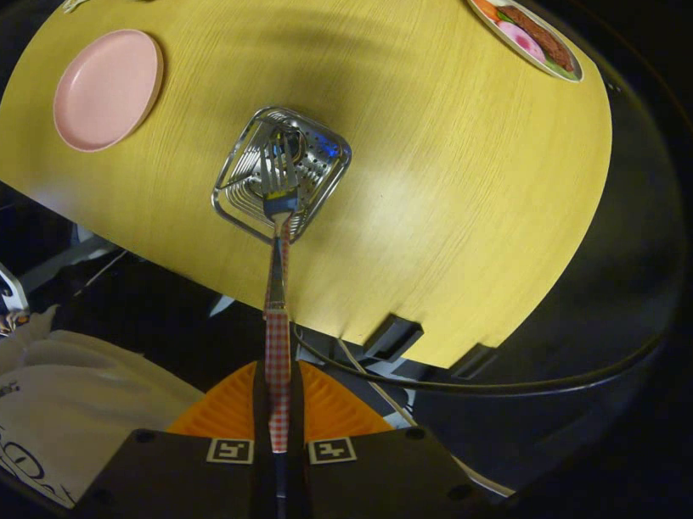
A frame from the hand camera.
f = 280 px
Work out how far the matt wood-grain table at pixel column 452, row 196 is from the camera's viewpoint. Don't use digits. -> Twenty-eight centimetres.
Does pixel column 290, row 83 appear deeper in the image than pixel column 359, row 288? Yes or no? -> No.
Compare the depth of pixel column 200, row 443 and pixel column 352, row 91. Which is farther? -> Pixel column 352, row 91.
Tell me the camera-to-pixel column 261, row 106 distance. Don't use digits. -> Twenty-three centimetres.
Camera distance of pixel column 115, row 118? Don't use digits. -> Twenty-one centimetres.
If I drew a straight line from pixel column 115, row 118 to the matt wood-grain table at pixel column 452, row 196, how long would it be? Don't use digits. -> Forty-two centimetres.
